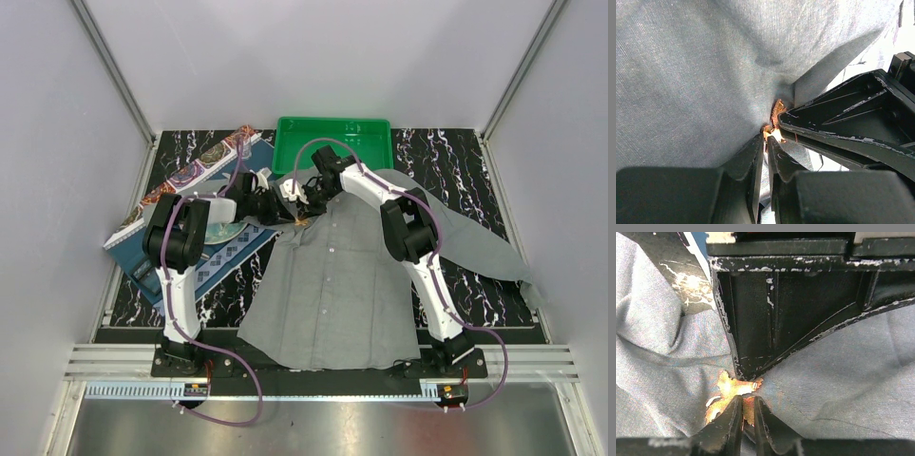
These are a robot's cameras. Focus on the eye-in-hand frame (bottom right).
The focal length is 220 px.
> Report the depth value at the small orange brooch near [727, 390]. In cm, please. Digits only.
15.1
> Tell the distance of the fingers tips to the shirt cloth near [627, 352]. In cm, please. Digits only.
7.8
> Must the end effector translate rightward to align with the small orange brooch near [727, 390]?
no
